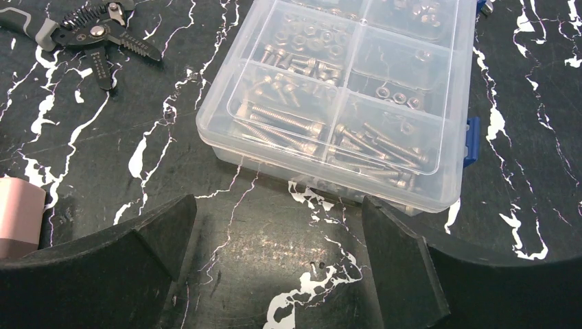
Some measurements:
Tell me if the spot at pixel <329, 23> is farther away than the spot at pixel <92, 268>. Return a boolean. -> True
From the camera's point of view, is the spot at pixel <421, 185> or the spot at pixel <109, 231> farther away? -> The spot at pixel <421, 185>.
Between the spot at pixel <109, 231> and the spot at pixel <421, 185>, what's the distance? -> 13.4 cm.
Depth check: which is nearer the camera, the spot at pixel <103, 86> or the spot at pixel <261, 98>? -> The spot at pixel <261, 98>.
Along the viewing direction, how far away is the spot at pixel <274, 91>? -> 16.3 cm.
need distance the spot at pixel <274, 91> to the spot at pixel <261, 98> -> 0.8 cm.
